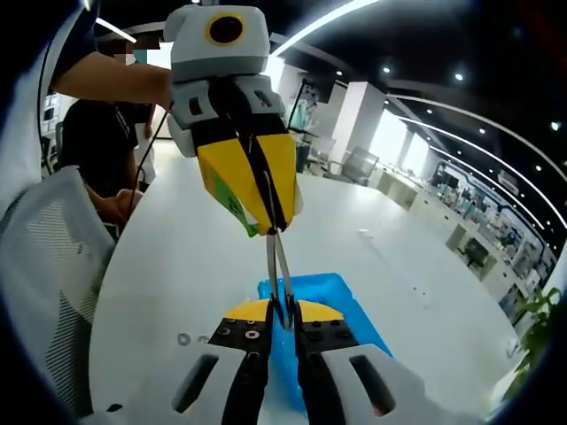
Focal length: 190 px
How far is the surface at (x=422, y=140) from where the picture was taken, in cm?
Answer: roughly 403.8 cm
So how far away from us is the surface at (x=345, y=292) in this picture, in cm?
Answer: roughly 23.5 cm
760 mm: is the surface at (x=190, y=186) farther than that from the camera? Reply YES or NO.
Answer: NO
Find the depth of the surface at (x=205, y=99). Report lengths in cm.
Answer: roughly 9.6 cm
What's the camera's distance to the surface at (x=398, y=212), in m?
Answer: roughly 0.845 m
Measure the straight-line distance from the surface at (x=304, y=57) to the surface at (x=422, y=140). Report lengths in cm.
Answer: roughly 392.8 cm
